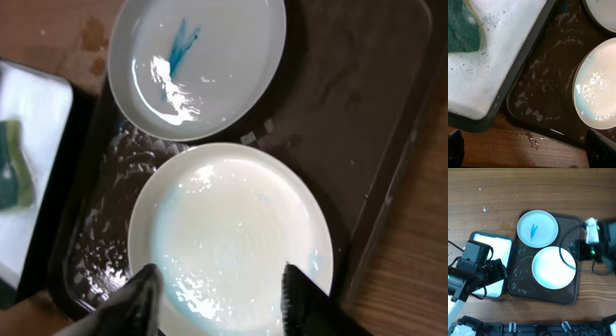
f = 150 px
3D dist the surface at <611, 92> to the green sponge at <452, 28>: 32 centimetres
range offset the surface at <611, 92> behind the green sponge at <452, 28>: 15 centimetres
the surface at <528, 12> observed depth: 22 centimetres
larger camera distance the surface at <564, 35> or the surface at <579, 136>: The surface at <579, 136>
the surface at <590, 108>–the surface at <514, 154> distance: 18 centimetres
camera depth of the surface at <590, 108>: 32 centimetres
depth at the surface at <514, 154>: 29 centimetres
